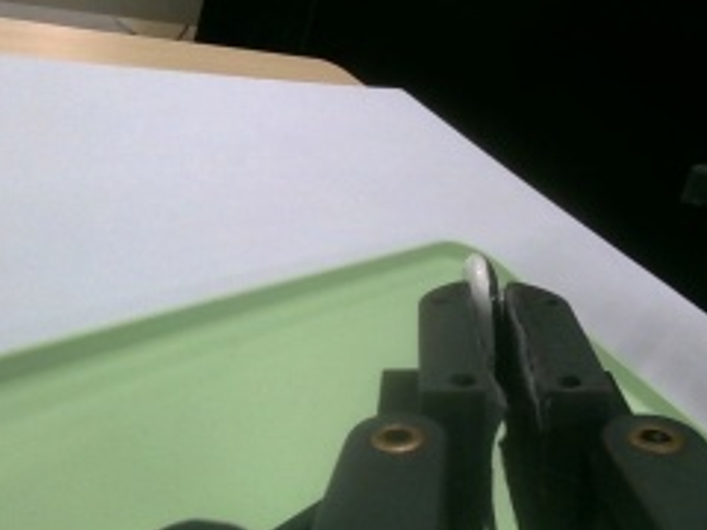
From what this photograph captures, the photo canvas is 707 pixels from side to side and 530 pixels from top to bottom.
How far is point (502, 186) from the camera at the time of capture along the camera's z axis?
0.582 m

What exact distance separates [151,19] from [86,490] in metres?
1.809

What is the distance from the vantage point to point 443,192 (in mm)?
510

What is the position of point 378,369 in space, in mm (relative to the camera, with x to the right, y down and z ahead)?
(12, 49, 300)

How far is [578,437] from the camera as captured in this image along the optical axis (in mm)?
75

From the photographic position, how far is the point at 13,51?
461 mm

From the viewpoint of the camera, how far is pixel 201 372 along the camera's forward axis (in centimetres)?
25.6

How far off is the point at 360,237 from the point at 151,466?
0.712 ft

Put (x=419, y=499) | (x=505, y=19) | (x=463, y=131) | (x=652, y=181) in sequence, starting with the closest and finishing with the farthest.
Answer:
(x=419, y=499) < (x=652, y=181) < (x=505, y=19) < (x=463, y=131)

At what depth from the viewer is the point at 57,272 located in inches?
10.83

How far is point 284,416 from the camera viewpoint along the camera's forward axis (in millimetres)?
254

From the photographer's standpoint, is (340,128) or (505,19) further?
(505,19)

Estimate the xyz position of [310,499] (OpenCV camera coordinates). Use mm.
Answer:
(-15, 84, 227)

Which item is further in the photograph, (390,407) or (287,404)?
(287,404)

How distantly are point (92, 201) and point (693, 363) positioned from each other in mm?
407

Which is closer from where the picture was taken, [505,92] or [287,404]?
[287,404]

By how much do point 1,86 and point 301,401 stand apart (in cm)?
25.4

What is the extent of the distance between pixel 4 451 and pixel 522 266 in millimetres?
354

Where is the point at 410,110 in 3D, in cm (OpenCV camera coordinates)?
(5.9, -15.5, 65.1)

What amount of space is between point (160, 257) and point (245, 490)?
0.131m

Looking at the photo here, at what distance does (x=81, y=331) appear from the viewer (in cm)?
25.5

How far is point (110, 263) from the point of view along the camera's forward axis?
0.958 feet

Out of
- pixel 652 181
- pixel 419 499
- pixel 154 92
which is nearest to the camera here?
pixel 419 499
